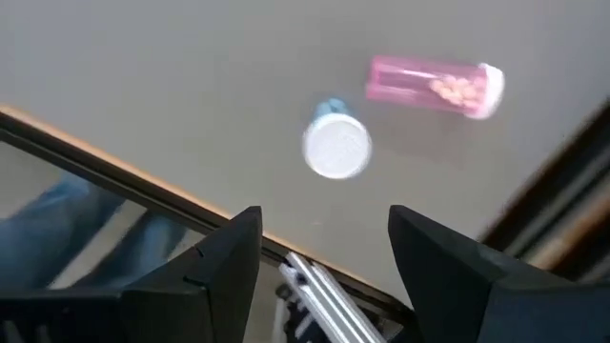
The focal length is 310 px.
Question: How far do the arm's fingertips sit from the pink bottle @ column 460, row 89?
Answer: 10.1 cm

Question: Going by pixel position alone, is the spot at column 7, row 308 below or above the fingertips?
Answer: below

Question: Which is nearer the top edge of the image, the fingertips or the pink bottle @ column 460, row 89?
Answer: the pink bottle @ column 460, row 89

